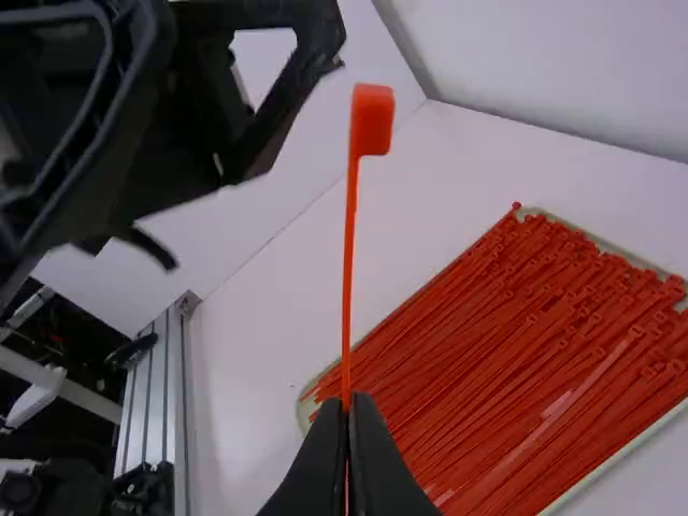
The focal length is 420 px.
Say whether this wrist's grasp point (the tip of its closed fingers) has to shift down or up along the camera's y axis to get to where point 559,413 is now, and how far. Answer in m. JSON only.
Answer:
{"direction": "down", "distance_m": 0.086}

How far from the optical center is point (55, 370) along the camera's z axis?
3.324 feet

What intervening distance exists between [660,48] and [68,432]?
4.464 ft

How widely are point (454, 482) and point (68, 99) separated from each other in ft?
1.21

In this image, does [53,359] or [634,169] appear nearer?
[634,169]

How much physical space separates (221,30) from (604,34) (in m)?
0.45

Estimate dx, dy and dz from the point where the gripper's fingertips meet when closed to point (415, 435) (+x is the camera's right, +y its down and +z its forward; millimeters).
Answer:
(66, 129, 303)

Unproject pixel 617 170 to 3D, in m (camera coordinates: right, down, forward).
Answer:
(0.305, -0.104, 0.468)

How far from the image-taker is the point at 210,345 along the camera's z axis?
727mm

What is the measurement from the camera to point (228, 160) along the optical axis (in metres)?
0.17

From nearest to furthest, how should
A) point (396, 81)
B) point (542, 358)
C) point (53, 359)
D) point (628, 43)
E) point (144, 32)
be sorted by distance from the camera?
point (144, 32), point (542, 358), point (628, 43), point (396, 81), point (53, 359)

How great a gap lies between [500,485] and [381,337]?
0.21 m

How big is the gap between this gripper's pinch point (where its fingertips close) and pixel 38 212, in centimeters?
9.7

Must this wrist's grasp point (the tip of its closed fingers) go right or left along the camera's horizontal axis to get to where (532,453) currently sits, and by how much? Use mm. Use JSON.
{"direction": "right", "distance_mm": 147}

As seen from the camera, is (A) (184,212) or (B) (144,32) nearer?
(B) (144,32)

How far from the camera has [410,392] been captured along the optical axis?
432 mm

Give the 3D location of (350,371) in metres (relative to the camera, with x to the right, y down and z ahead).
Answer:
(0.007, 0.127, 0.496)

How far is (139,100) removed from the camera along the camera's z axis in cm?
9.3

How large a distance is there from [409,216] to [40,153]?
552 millimetres

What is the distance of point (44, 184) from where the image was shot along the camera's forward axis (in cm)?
10.7

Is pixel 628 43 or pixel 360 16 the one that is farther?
pixel 360 16

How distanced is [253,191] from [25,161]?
69.3 centimetres

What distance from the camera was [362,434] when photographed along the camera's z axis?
0.07 m

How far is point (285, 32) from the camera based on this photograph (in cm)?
69.6

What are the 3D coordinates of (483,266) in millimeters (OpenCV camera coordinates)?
(155, 3, 474)

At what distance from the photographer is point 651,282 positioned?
360 mm

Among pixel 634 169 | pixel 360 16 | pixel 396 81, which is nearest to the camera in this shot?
pixel 634 169
